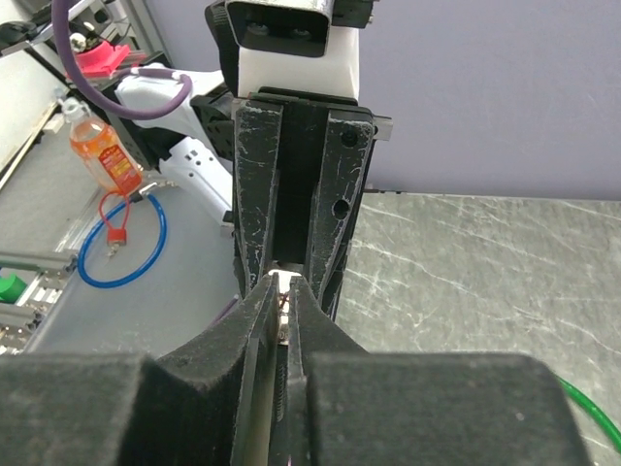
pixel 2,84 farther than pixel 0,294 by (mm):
1701
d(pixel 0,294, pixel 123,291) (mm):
260
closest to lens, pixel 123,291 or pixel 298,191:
pixel 298,191
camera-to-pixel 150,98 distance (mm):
419
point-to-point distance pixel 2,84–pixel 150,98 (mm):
2780
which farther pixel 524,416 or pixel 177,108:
pixel 177,108
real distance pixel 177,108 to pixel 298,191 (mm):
218
